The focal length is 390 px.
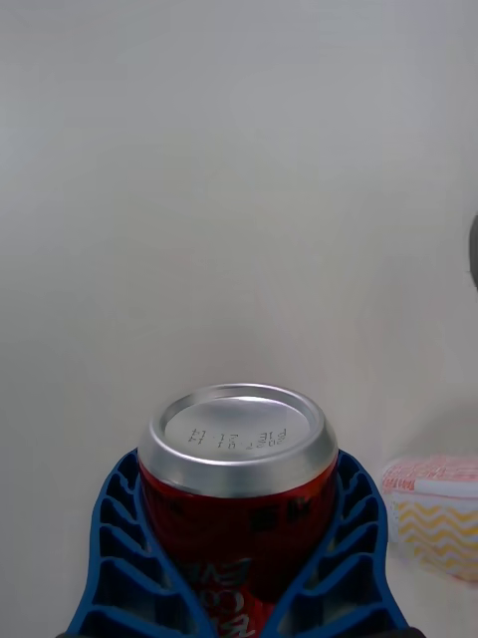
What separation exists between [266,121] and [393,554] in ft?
0.942

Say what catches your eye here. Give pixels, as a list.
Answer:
- red can (237,499)

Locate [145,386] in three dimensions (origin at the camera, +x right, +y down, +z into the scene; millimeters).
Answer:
(-48, 34, 202)

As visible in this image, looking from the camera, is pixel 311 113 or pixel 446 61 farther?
pixel 446 61

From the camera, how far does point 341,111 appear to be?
1.022 ft

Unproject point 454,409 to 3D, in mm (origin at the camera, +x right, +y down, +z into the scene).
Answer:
(132, 54, 236)

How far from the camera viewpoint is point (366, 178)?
11.39 inches

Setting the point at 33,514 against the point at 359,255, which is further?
the point at 359,255

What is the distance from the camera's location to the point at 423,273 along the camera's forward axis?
0.881 ft

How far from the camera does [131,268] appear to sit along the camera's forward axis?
0.224m

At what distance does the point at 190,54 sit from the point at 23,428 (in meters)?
0.288

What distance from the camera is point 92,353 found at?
203mm

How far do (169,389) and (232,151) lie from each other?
17.1cm

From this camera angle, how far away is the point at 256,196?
0.262 m

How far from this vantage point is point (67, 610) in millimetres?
163

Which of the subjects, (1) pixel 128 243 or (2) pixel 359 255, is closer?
(1) pixel 128 243

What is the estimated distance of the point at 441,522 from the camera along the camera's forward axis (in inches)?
5.93

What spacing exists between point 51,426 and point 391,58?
40.4 cm
